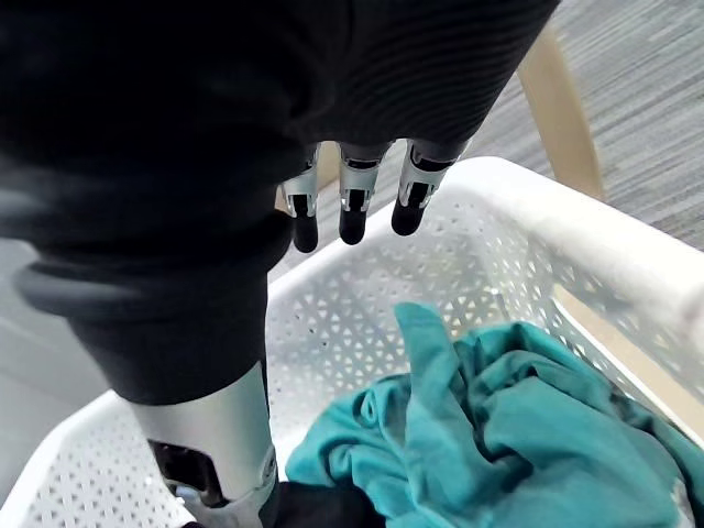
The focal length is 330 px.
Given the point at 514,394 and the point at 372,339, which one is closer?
the point at 514,394

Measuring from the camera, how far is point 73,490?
26.0 centimetres

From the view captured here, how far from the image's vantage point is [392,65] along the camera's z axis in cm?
5.9

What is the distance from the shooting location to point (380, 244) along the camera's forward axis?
0.237 m

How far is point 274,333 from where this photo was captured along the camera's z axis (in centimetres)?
26.2

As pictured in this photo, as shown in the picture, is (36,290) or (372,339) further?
(372,339)

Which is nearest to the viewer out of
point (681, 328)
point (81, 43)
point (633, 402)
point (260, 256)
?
point (81, 43)

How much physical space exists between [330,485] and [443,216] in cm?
19.2

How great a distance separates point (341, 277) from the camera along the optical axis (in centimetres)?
24.9

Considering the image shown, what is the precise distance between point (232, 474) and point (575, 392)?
180 millimetres

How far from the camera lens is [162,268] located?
50 millimetres

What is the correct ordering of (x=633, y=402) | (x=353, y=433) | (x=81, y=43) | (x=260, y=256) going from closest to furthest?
(x=81, y=43)
(x=260, y=256)
(x=633, y=402)
(x=353, y=433)

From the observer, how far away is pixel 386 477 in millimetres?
195

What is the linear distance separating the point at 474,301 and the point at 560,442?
11.2 centimetres

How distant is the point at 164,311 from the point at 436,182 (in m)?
0.124

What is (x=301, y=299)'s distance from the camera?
254 mm

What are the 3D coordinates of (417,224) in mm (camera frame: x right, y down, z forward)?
(40, -28, 175)

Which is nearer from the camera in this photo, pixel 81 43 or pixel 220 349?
pixel 81 43

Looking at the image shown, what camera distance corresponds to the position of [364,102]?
6.6 cm

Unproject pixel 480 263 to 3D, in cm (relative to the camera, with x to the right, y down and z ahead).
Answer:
(9.9, -1.0, 23.7)

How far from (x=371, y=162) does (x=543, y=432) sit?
152 mm

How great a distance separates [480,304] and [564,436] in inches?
4.26

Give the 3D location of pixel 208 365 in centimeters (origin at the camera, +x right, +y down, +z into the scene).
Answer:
(-2.5, 1.6, 6.2)
